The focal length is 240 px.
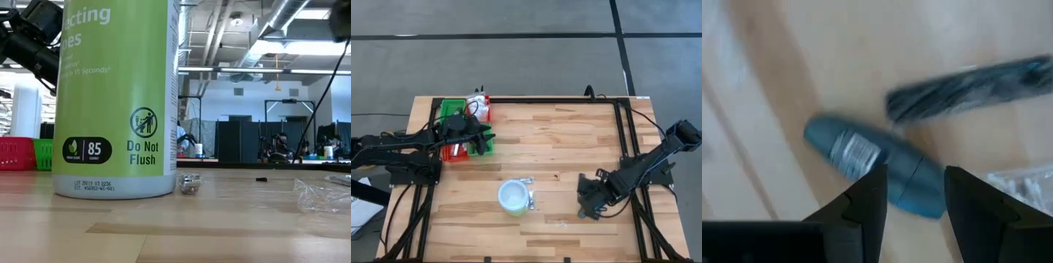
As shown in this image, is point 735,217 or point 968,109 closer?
point 968,109

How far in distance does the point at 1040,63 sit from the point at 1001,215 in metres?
0.15

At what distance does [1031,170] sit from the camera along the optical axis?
185mm

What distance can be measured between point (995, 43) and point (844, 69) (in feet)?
0.37

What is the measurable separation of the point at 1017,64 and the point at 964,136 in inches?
2.56

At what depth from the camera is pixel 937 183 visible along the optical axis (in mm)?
152

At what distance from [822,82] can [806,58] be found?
21mm

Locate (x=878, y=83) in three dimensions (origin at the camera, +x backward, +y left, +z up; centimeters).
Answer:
(-18.1, -0.1, 3.6)

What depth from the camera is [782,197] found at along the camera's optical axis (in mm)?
207

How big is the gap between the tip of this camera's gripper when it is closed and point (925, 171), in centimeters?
4.8

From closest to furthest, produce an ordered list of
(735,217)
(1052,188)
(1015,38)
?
(1015,38)
(1052,188)
(735,217)

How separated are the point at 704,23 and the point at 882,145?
0.521 ft

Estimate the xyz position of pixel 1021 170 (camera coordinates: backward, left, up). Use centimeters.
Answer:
(-18.5, -11.8, -3.2)

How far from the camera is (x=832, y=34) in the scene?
176 millimetres

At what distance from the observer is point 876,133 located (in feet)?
0.54

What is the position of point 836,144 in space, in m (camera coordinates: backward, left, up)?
(-0.166, 0.028, -0.009)

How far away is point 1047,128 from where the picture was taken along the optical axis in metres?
0.18

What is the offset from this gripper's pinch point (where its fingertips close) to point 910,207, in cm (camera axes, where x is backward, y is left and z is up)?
(-4.8, -0.4, -3.2)

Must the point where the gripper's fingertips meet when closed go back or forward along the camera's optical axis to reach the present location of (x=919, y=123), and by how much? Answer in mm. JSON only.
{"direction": "forward", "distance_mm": 76}

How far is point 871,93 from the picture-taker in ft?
0.60

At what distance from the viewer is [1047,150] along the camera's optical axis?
18.0 centimetres

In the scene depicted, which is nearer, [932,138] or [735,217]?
[932,138]

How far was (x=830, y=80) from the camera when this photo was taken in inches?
7.21

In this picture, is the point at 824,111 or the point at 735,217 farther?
the point at 735,217

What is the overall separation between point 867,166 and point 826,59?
0.09 m

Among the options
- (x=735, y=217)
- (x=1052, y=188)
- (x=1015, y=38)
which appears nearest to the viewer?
(x=1015, y=38)

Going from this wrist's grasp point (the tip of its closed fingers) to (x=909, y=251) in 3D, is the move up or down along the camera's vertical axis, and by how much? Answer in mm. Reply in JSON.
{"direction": "down", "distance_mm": 88}
